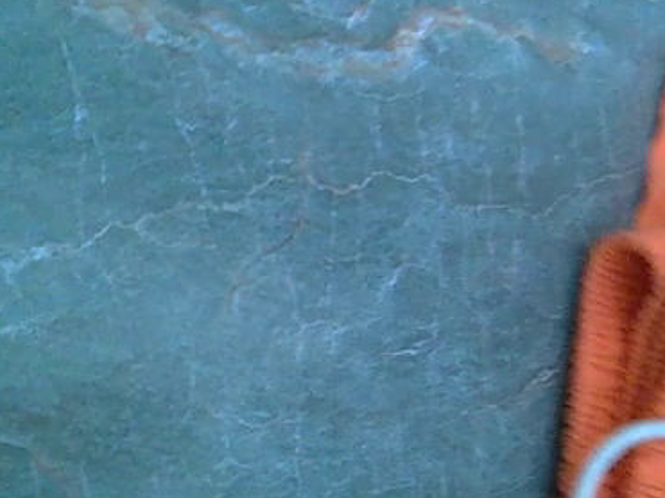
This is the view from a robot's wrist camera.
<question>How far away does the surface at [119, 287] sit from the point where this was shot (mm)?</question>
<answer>137 mm or so.</answer>
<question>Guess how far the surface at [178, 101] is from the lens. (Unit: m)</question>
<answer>0.148 m from the camera.</answer>
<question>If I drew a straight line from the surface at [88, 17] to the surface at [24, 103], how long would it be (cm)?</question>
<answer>The distance is about 2.1 cm.</answer>
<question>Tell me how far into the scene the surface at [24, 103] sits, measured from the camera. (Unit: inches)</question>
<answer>Around 5.1 in.</answer>
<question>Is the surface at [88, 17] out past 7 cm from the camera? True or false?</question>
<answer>true</answer>
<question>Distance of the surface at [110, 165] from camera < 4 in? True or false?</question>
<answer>false</answer>
